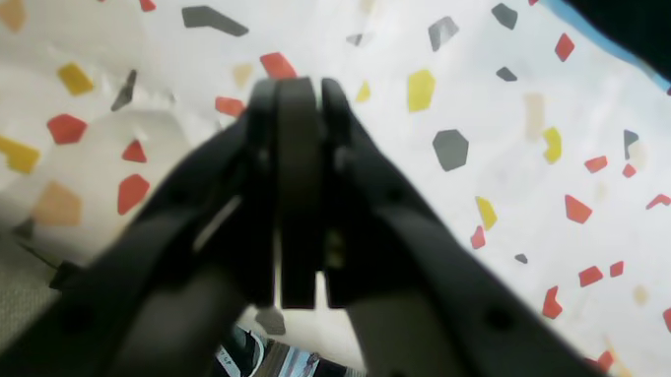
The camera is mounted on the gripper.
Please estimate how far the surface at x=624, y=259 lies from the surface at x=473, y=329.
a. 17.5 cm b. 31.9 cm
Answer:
a.
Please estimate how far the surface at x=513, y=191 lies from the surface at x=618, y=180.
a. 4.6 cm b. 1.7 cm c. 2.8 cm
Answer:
a.
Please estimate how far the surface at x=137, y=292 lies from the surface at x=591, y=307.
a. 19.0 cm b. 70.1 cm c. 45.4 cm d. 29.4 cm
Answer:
a.
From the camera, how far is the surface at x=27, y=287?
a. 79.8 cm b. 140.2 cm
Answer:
a.
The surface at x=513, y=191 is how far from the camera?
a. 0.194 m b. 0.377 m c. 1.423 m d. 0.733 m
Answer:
a.
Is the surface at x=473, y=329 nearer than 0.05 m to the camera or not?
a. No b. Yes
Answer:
a.
